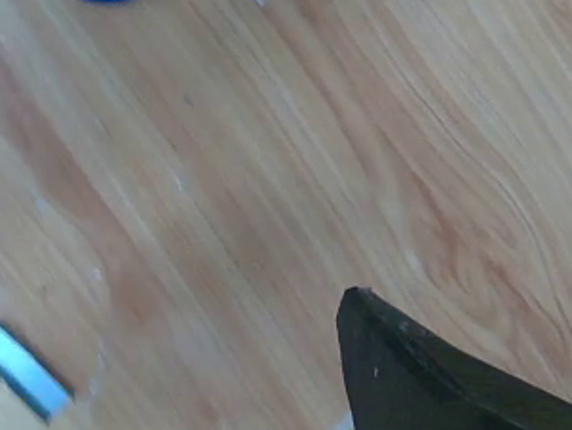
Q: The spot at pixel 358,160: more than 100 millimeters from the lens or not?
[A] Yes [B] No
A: [A] Yes
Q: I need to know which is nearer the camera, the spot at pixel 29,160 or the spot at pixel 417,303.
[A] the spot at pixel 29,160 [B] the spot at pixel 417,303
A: [A] the spot at pixel 29,160
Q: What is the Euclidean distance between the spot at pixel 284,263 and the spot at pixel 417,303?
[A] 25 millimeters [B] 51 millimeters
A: [B] 51 millimeters
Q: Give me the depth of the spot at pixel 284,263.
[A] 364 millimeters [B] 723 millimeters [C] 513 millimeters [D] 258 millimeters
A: [D] 258 millimeters
